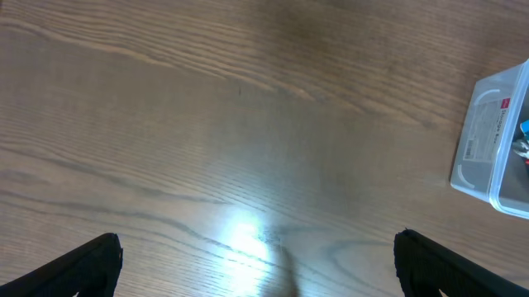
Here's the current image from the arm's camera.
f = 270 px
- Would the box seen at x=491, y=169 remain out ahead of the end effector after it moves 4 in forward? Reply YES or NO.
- YES
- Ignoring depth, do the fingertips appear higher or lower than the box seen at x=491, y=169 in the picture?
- In the picture, the fingertips appear lower than the box seen at x=491, y=169.
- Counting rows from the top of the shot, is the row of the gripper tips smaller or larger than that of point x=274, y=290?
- The row number is smaller for the gripper tips.
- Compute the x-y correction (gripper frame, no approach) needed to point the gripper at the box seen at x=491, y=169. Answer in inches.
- The gripper should go 10.2 in right and 3.3 in down.
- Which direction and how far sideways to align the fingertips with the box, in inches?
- From here, 10.2 in right.
